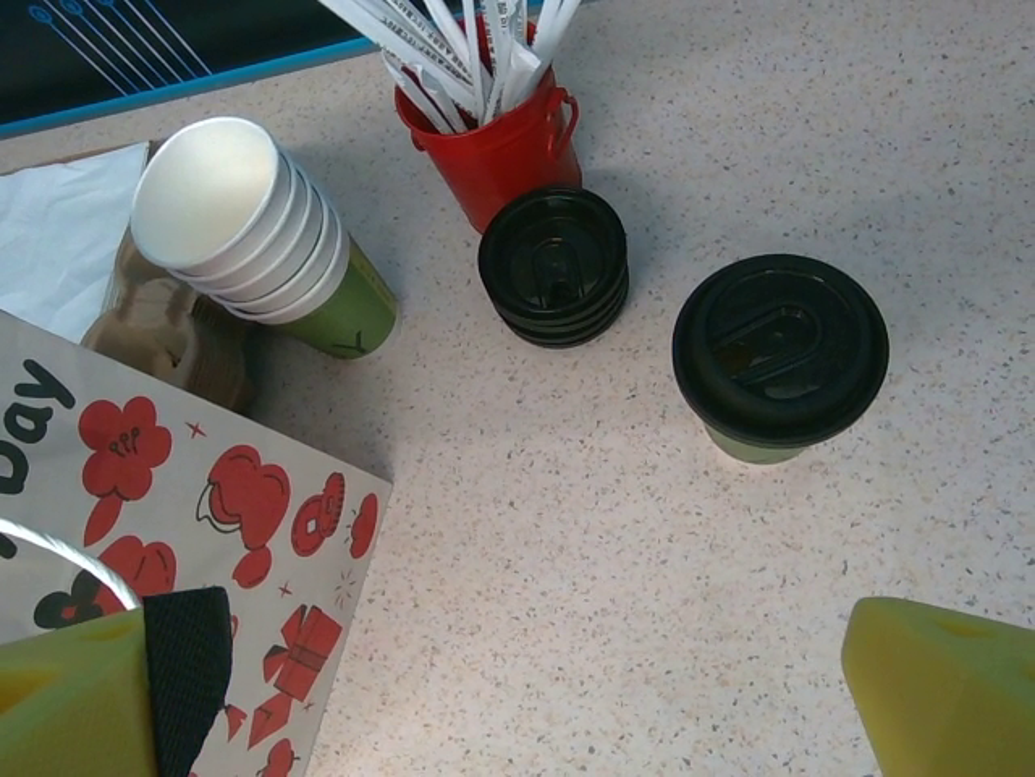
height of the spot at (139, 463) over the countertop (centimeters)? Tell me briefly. It's 19.6cm up.
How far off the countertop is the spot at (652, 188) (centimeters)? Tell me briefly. Its height is 0.0cm.
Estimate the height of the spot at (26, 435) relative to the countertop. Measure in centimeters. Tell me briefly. Its height is 23.9cm.
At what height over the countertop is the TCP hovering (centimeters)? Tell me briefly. The drop is 28.8cm.
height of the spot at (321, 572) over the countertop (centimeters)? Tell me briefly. Its height is 5.3cm.
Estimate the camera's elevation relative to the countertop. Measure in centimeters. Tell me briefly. The camera is at 38.3cm.
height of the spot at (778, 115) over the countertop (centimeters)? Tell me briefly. Its height is 0.0cm.
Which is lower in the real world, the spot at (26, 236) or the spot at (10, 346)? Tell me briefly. The spot at (26, 236) is lower.
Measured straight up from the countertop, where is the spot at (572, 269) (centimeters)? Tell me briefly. Its height is 4.8cm.
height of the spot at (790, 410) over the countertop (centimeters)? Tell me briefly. Its height is 11.9cm.
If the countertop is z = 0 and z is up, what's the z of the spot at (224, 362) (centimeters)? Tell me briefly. It's 6.1cm up.
